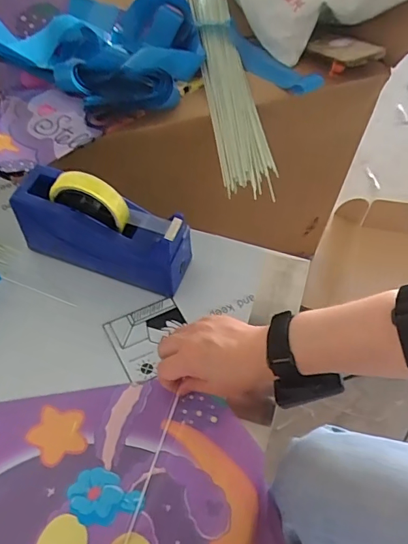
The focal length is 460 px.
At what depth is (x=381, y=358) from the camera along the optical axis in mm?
379

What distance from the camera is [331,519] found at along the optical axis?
1.274 feet

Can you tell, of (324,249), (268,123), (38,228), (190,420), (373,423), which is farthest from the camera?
(324,249)

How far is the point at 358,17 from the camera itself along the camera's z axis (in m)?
0.756

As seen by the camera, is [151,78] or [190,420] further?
[151,78]

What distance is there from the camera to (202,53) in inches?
28.55

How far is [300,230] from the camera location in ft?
3.445

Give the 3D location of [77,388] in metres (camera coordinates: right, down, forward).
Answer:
(-0.142, 0.132, 0.509)

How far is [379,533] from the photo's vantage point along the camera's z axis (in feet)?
1.224

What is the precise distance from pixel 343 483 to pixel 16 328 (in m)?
0.392

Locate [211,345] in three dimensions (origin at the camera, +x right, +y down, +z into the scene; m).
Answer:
(0.007, 0.073, 0.450)

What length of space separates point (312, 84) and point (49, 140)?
384mm

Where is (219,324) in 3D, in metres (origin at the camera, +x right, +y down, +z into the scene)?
(0.017, 0.056, 0.478)

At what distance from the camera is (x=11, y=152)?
0.607m

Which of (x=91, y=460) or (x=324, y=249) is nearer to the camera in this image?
(x=91, y=460)

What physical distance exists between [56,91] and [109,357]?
0.424 m

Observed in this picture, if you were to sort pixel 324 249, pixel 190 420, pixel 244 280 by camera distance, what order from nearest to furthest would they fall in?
pixel 190 420
pixel 244 280
pixel 324 249

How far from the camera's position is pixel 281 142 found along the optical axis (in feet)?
2.738

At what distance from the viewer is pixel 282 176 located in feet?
3.008

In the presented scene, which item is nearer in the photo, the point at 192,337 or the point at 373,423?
the point at 192,337

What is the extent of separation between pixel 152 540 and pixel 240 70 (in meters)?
0.649

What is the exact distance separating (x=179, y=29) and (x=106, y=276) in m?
0.461

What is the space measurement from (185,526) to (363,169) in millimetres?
1130
